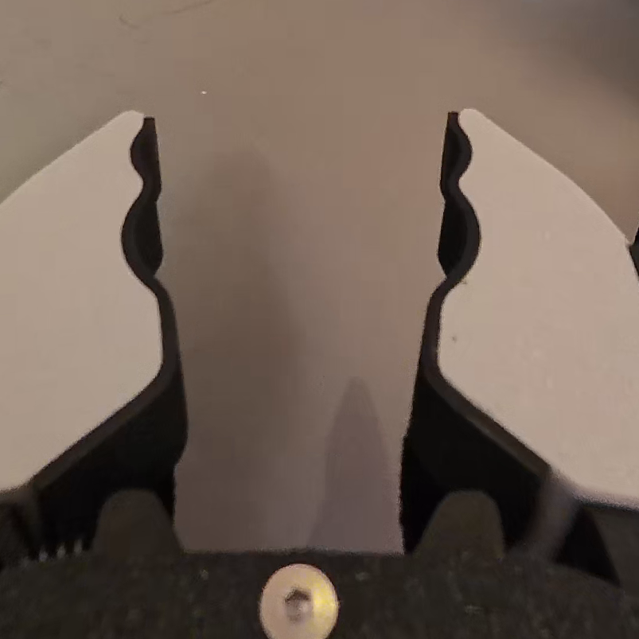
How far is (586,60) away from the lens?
0.305 m

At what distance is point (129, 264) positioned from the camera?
0.087m

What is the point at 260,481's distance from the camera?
0.194 meters

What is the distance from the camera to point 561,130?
28.3cm

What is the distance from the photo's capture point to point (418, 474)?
213 mm

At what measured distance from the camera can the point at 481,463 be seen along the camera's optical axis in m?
0.074

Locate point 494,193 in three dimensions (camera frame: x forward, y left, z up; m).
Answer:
(0.099, -0.028, 0.020)

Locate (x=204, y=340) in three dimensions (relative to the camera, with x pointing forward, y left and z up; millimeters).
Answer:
(196, 34, -4)

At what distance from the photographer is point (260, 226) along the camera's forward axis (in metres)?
0.212

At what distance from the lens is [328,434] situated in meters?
0.205

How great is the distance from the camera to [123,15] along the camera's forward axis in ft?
0.687
